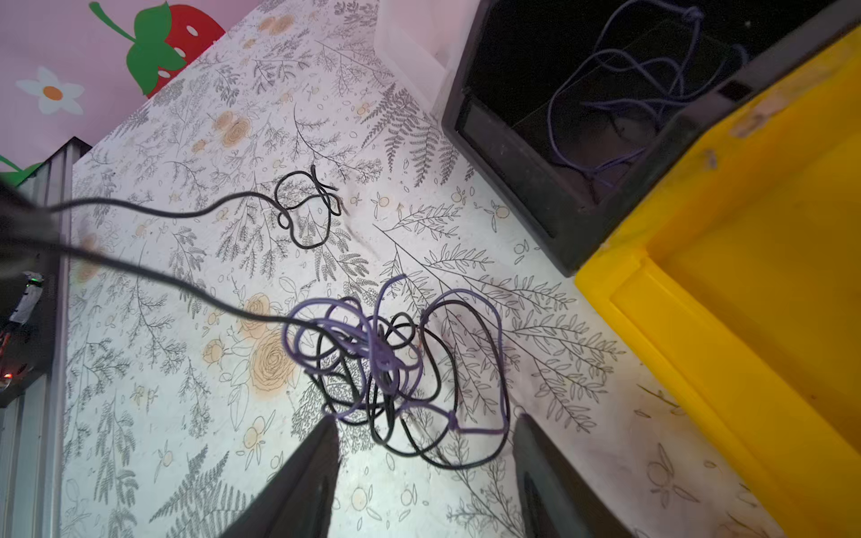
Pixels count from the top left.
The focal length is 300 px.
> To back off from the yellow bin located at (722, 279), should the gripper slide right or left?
left
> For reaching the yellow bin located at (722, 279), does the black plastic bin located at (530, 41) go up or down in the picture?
down
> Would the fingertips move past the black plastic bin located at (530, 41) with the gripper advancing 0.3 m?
yes
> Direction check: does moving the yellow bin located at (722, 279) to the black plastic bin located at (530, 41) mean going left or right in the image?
left
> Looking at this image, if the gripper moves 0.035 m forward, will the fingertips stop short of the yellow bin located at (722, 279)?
yes
